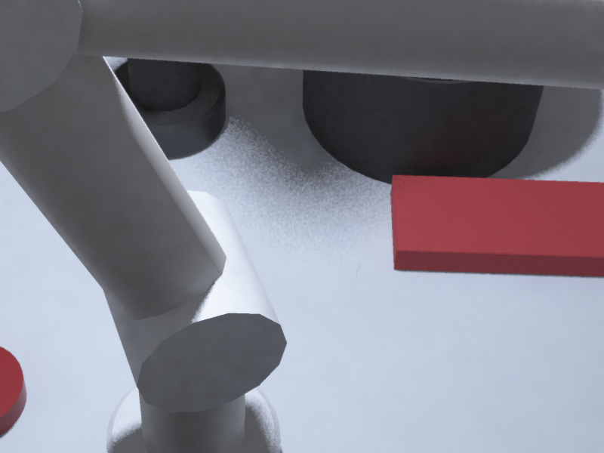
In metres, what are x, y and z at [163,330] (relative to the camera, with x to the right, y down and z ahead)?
(-0.072, 0.054, 0.675)

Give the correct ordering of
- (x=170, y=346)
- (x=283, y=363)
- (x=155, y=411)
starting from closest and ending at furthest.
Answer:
(x=170, y=346), (x=155, y=411), (x=283, y=363)

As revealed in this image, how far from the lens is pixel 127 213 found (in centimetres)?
61.3

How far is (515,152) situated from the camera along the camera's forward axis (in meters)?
1.048

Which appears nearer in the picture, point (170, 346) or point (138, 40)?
point (138, 40)

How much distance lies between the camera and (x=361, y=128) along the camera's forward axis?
1.001 m

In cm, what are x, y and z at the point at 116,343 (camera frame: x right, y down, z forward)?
(-13.1, 8.2, 92.0)

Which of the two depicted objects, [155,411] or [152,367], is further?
[155,411]

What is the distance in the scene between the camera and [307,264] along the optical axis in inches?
38.35

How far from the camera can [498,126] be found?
0.996m

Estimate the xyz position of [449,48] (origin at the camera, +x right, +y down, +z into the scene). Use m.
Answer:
(0.065, -0.078, 0.571)

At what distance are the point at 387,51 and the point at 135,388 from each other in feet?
1.219

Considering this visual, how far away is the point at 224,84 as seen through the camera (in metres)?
1.054

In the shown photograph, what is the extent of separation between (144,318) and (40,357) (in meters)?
0.247

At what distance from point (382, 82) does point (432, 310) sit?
0.170 metres

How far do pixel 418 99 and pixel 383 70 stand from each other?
0.379 metres

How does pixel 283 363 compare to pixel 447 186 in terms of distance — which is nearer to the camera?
pixel 283 363

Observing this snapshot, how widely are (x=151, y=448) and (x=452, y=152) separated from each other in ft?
1.125

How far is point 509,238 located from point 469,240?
30 mm

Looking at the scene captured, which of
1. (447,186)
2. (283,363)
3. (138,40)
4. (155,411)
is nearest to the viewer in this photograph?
(138,40)

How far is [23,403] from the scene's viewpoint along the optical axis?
0.877 m

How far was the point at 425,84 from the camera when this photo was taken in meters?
0.943

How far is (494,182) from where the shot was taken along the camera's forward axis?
100.6 cm
